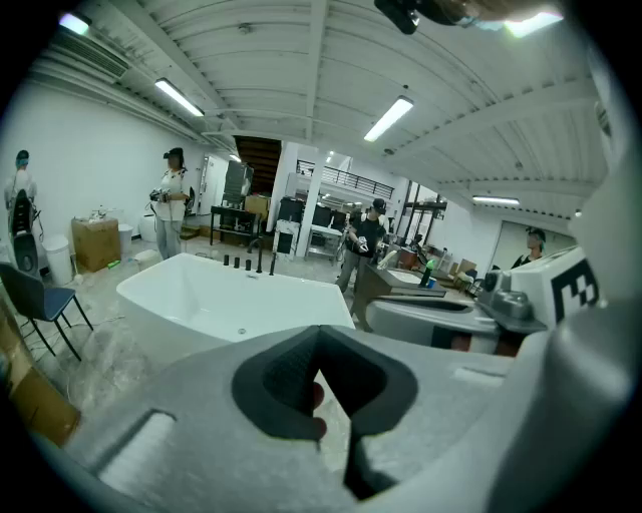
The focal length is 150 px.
the tub @ (202, 291) / pixel (192, 269) distance = 21 cm.
depth to pixel (351, 283) = 289 cm.
estimated depth of the tub @ (202, 291) = 112 cm.
distance camera to pixel (244, 154) = 356 cm.
depth to pixel (192, 269) = 109 cm.
